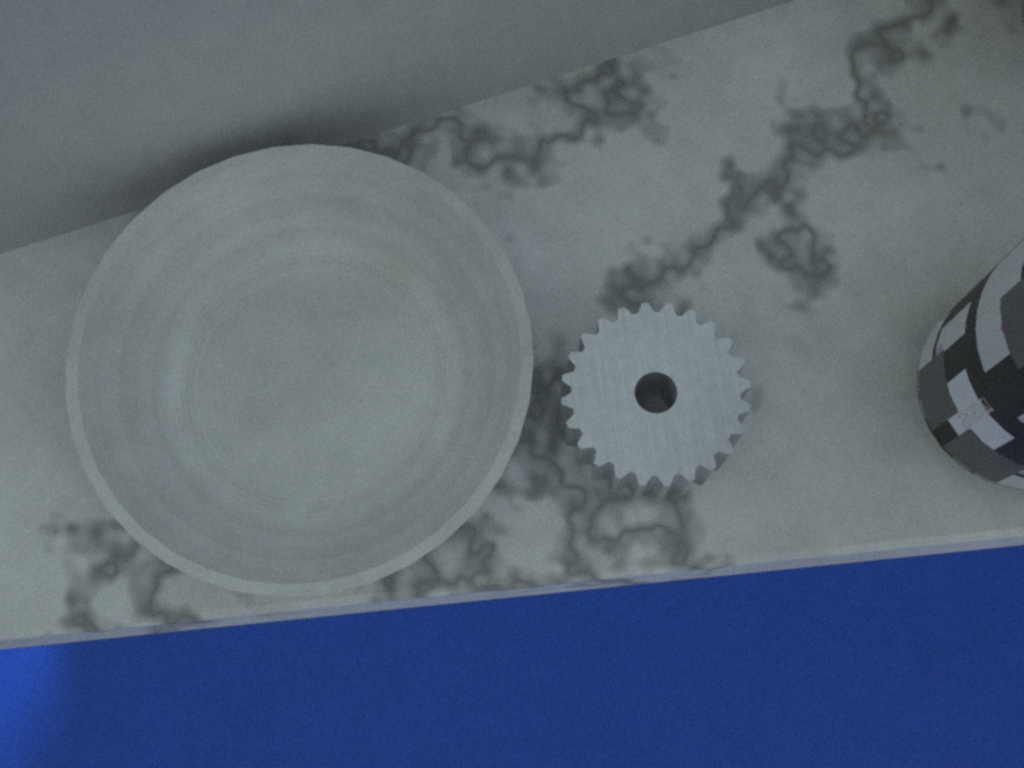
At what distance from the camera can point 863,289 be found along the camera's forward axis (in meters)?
0.338

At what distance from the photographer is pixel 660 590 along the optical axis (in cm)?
117.8

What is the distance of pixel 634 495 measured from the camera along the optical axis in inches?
12.57

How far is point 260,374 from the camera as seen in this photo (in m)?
0.331

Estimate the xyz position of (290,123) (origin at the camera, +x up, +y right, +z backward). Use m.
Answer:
(0.069, -0.058, -0.331)

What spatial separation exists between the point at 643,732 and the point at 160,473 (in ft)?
2.970

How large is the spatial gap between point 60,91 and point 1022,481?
24.7 centimetres

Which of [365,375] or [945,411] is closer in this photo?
[945,411]

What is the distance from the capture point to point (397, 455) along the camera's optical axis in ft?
1.066

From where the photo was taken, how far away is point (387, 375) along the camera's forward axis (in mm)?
330

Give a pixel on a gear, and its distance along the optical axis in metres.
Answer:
[667,373], 0.310 metres

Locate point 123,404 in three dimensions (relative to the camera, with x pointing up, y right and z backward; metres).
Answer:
(-0.005, -0.099, -0.319)

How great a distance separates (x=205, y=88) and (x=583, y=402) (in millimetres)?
119

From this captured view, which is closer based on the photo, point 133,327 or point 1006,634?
point 133,327

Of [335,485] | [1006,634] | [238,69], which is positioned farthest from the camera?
[1006,634]

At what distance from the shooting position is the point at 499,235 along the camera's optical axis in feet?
1.128

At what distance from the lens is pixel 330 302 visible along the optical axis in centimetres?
33.6

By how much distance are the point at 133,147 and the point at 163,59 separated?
0.038 meters
